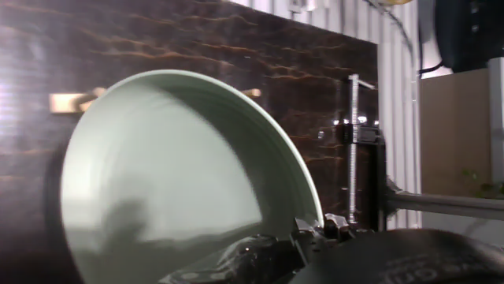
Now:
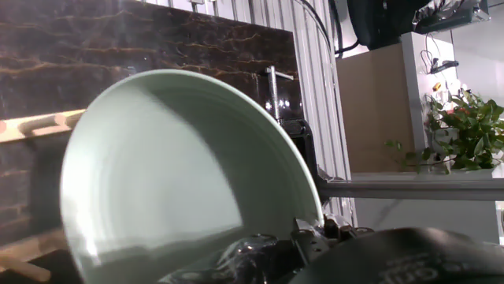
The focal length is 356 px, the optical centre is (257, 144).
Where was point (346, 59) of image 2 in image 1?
[427, 80]
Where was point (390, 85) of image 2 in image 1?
[472, 111]
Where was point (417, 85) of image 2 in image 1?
[501, 114]
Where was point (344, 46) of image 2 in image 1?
[424, 67]
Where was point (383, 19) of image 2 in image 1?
[471, 42]
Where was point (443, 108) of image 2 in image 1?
out of view
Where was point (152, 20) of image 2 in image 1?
[256, 24]
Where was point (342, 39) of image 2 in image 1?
[423, 60]
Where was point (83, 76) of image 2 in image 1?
[198, 66]
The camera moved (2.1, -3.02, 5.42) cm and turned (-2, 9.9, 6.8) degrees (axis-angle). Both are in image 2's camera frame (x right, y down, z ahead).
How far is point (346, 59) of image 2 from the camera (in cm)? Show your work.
Same point in image 1: (427, 80)
Lens distortion: small
With the camera's turn undone = (427, 80) rotated by (2, -9.9, -6.8) degrees = (349, 56)
Disparity in x = 349 - 346 = 3 px, too small to triangulate
Depth by eye: about 213.0 cm
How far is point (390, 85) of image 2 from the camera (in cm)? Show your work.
Same point in image 1: (472, 111)
Lens distortion: small
With the camera's turn undone = (472, 111) rotated by (2, -9.9, -6.8) degrees = (391, 82)
Disparity in y = 82 - 85 = -3 px, too small to triangulate
Depth by eye: about 195.5 cm
